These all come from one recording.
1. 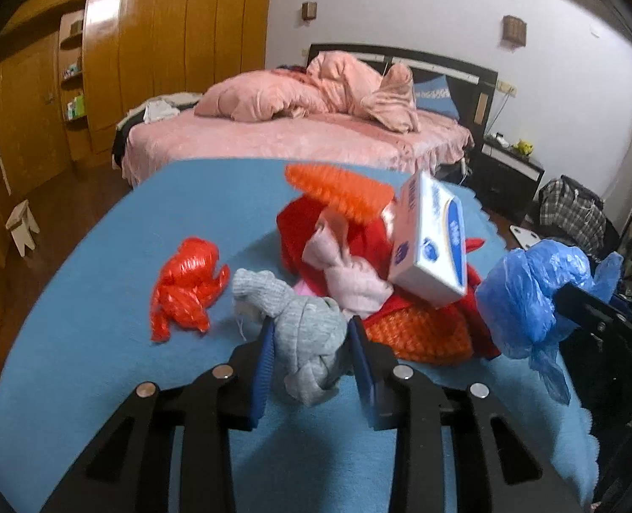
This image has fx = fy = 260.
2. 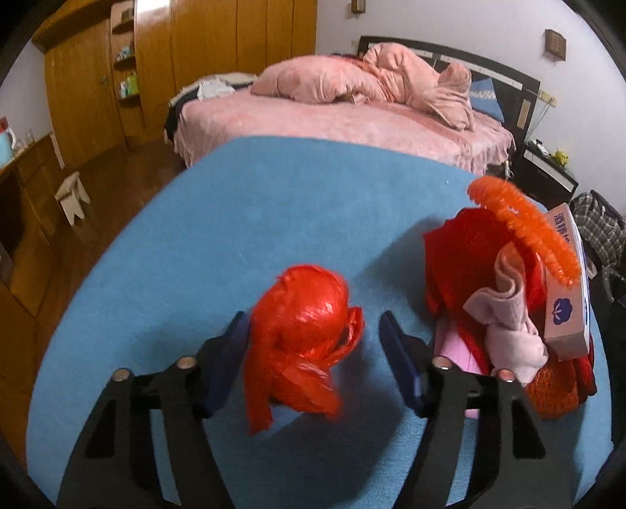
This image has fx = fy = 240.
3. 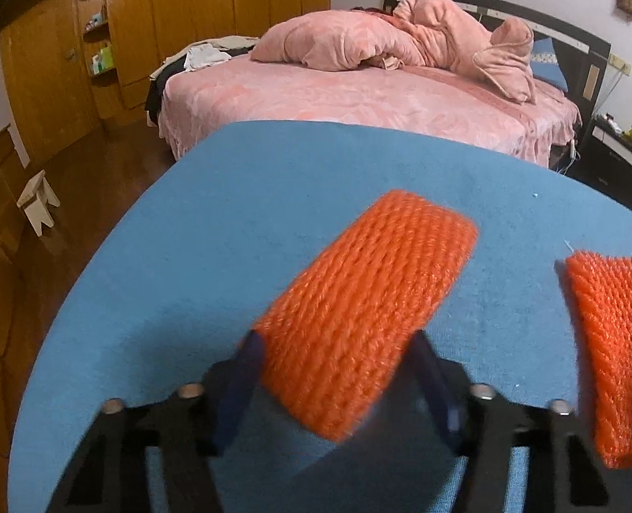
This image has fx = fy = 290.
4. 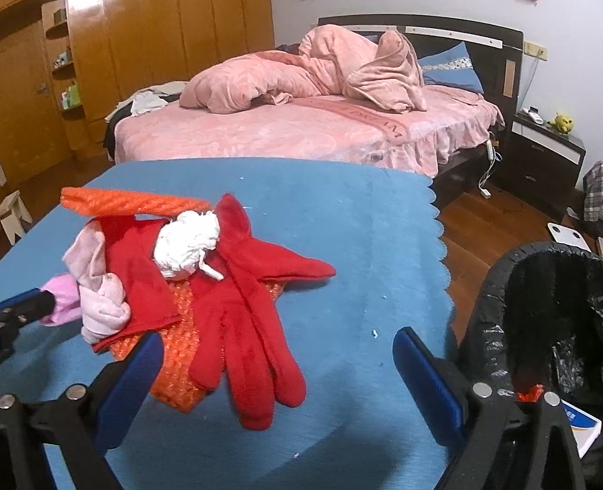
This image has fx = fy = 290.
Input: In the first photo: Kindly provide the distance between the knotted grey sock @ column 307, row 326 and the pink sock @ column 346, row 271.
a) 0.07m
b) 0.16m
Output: a)
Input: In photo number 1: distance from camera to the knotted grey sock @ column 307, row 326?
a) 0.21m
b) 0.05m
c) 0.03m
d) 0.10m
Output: d)
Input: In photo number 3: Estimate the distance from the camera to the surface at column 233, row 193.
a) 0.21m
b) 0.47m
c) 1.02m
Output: a)
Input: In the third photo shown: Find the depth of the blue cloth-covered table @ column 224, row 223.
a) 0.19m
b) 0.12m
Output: a)
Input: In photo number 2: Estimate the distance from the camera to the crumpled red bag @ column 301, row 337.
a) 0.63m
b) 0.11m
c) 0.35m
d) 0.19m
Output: b)
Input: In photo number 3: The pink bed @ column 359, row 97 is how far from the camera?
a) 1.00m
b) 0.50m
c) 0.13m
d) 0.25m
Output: b)
